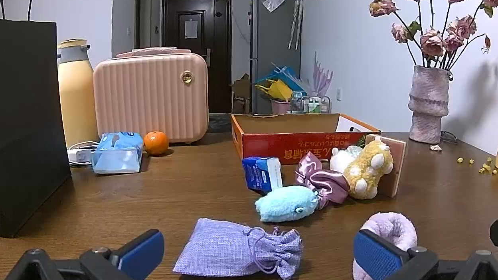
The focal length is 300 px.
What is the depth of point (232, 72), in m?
4.981
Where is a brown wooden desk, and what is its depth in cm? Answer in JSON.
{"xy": [182, 188], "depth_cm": 52.7}
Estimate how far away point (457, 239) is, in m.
0.357
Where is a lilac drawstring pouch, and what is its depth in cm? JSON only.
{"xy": [239, 253], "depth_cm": 29.6}
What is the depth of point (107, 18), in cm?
243.2
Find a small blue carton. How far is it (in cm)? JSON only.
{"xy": [261, 173], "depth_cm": 48.0}
